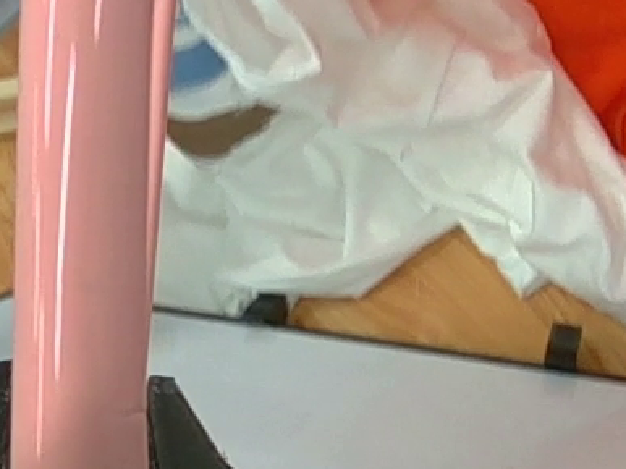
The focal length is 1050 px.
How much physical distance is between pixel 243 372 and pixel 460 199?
138 millimetres

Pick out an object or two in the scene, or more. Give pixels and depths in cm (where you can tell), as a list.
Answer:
- whiteboard (435, 468): 43.4 cm
- hanger (83, 54)

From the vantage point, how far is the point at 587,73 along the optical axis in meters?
0.57

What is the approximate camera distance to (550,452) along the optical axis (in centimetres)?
44.3

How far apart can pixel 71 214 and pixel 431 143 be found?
0.43 meters

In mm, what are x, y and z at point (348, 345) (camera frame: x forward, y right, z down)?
(524, 15, 55)

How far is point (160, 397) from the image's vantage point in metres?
0.13

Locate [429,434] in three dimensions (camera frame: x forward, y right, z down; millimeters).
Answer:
(455, 46, 84)

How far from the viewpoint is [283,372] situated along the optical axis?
1.658 ft

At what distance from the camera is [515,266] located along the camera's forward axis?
543 millimetres

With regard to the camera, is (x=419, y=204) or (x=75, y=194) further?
(x=419, y=204)

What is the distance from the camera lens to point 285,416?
0.47 metres

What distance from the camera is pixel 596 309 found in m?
0.53

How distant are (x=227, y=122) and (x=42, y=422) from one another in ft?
1.60

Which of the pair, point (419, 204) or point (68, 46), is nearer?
point (68, 46)

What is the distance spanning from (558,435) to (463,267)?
12.9 centimetres

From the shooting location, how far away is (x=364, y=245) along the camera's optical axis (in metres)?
0.56
